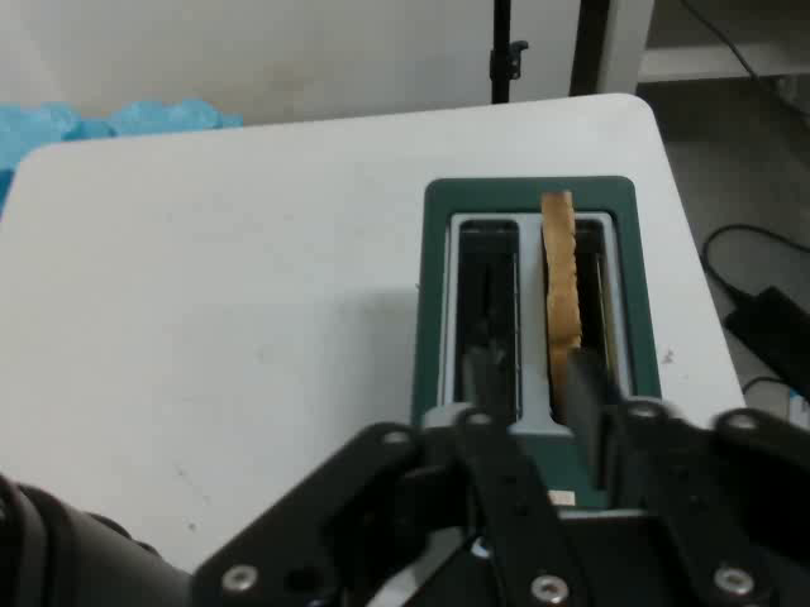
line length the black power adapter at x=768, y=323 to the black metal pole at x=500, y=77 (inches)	24.7
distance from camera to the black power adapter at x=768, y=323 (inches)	48.1
